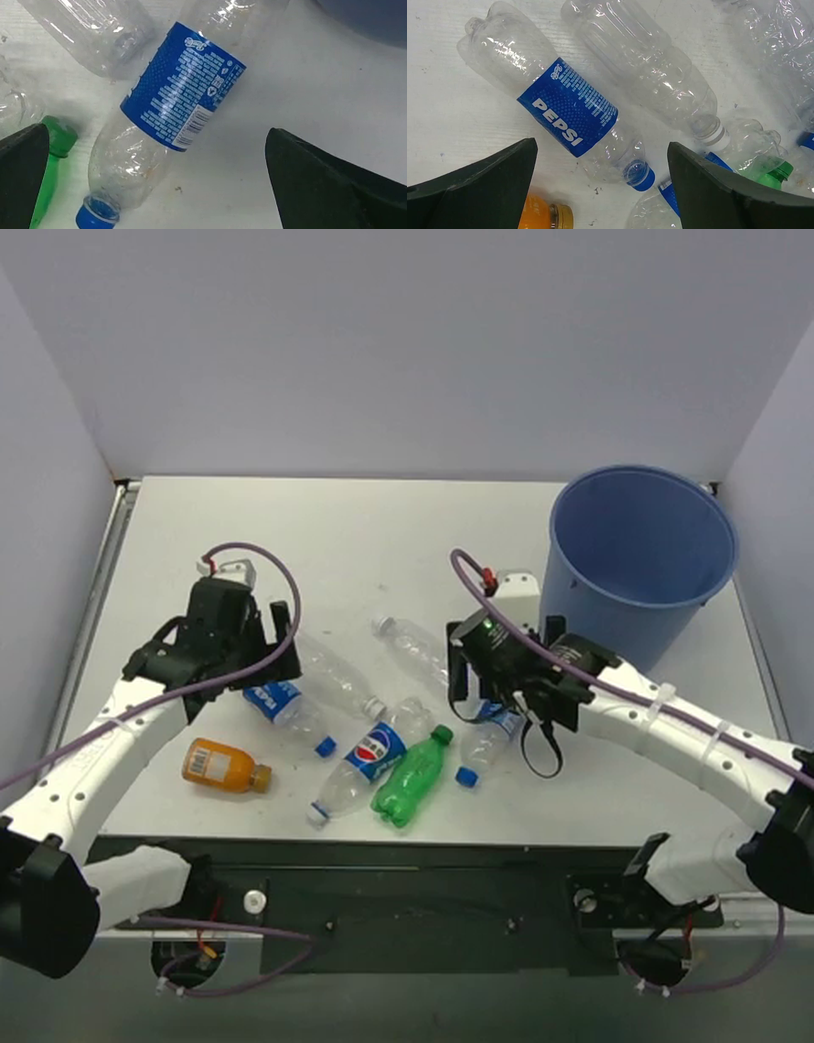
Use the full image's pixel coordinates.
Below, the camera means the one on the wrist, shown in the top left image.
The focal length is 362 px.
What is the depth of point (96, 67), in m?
0.29
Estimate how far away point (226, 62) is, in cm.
24.1
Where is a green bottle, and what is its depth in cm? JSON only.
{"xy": [57, 136], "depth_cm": 25.8}
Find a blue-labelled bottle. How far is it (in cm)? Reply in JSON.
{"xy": [179, 91], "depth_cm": 24.0}
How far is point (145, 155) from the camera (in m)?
0.26
